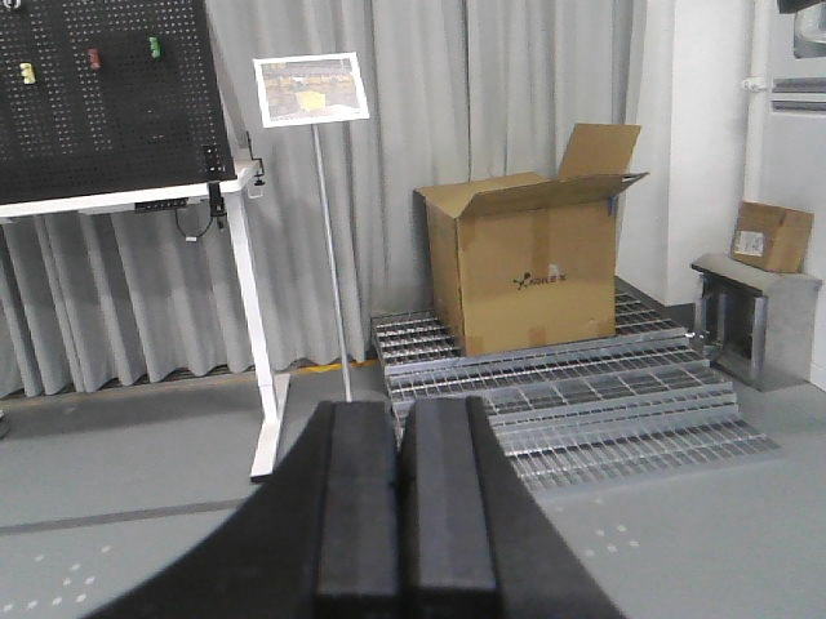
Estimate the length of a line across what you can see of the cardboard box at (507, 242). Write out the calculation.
Actual size ≈ 62.1 cm
Edge pixels: (432, 254), (614, 227)
Size in the image = √((614 − 432)² + (254 − 227)²) = 184 px
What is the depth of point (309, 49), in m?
2.230
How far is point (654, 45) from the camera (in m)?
2.369
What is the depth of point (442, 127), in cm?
246.2
